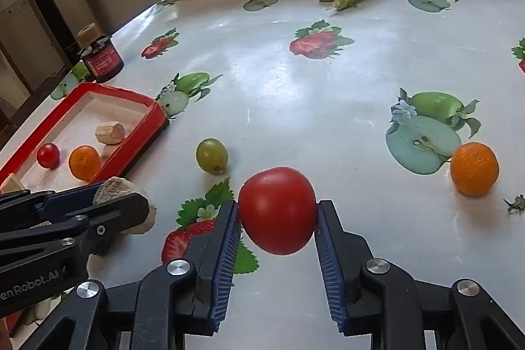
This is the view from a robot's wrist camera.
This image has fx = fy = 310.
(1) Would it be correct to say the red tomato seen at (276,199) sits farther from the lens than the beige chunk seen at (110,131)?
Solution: no
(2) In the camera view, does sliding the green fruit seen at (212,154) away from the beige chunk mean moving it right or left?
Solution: right
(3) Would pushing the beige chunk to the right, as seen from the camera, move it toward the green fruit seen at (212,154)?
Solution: yes
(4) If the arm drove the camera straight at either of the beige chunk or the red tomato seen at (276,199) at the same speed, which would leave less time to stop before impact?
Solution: the red tomato
